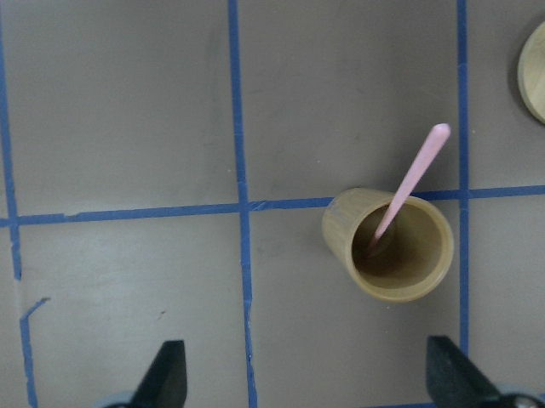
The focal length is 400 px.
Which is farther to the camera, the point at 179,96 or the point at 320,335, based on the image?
the point at 320,335

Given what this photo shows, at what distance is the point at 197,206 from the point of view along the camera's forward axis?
0.423 metres

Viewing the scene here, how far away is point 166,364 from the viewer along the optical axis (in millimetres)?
126

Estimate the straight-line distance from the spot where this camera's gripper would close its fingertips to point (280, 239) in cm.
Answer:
26.8

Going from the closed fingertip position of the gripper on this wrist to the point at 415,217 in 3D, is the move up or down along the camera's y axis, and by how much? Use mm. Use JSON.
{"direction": "up", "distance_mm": 46}

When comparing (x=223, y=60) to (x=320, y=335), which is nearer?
(x=223, y=60)

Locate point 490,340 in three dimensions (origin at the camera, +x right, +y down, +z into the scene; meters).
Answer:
(0.243, 0.153, 0.443)

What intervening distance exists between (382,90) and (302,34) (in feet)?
0.333

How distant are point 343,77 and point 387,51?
52mm

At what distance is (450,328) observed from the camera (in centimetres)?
44.1

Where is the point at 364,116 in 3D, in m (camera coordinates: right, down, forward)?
(0.095, -0.092, 0.418)

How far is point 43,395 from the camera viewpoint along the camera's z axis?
0.438 m

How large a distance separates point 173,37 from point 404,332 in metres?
0.402

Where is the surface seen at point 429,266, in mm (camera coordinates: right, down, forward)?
(126, 51, 322)

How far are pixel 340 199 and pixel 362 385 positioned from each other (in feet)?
0.713

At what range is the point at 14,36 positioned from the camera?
0.404m

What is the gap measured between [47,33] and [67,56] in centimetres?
3.1

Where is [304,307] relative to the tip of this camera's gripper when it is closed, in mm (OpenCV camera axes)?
(21, 56, 275)

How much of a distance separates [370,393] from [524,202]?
27.1 cm

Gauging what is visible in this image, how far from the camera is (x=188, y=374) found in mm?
439

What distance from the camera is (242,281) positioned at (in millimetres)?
431

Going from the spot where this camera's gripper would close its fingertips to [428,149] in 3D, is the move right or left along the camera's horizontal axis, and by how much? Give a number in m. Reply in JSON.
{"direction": "right", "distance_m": 0.075}

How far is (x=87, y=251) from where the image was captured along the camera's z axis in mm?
425

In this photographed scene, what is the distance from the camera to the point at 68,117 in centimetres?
41.2

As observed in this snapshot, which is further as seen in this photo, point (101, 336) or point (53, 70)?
point (101, 336)
